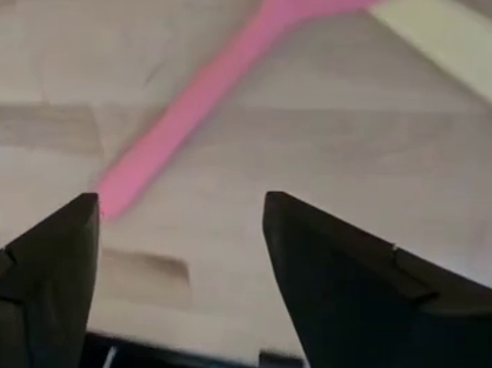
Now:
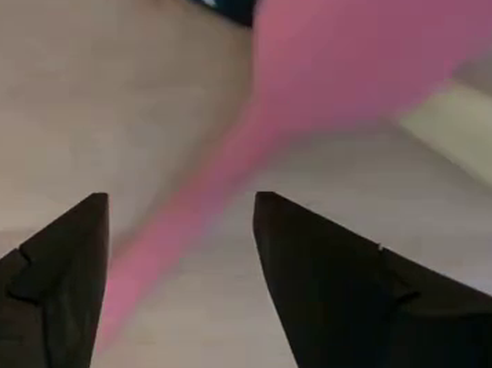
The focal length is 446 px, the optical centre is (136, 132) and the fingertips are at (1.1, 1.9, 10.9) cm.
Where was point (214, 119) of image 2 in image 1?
[238, 9]
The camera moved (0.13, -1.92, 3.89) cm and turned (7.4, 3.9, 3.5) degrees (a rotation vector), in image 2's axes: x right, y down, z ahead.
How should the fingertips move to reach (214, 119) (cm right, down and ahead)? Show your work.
Match in image 1: (238, 9)
Lens distortion: small
Without the rotation = (238, 9) rotated by (-7.4, -3.9, -3.5) degrees = (199, 65)
Disparity in y = 65 − 119 = -54 px
Pixels from centre = 65 − 132 = -67 px
Depth = (focal length × move down − pixels from centre × move ahead) / disparity = (446 × (-1.92) − (-67) × 3.89) / (-54) = (-856.32 − (-260.63)) / (-54) = -595.69 / (-54) = 11.0 cm
Right of the camera = (x − centre x) × depth / focal length = (214 − 136) × 11.0 / 446 = 1.9 cm
Down from the camera = (y − centre y) × depth / focal length = (119 − 132) × 11.0 / 446 = -0.3 cm
Offset = (right, down, depth) − fingertips = (1.9, -0.3, 11.0) − (1.1, 1.9, 10.9) = (0.8, -2.2, 0.1) cm
Would the fingertips close on that exact spot? no
